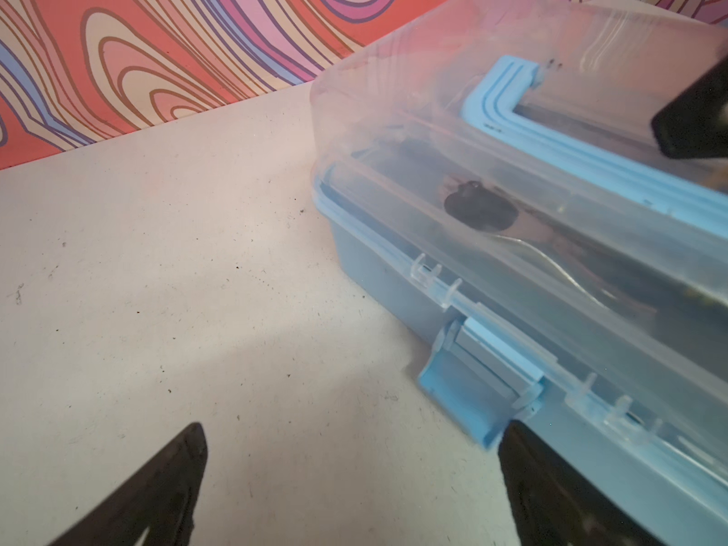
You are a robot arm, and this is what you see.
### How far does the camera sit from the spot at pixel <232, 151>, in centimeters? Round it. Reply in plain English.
Seen from the camera, the spot at pixel <232, 151> lies at a depth of 33 cm.

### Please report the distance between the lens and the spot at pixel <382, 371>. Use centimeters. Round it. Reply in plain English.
The depth of the spot at pixel <382, 371> is 19 cm.

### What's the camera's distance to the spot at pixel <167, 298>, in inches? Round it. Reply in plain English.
The spot at pixel <167, 298> sits 9 in from the camera.

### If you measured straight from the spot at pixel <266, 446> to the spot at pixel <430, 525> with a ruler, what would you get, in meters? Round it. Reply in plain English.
Measured in 3D, the distance from the spot at pixel <266, 446> to the spot at pixel <430, 525> is 0.09 m.

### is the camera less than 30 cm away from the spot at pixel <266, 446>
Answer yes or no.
yes

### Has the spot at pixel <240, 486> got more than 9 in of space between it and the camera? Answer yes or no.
no

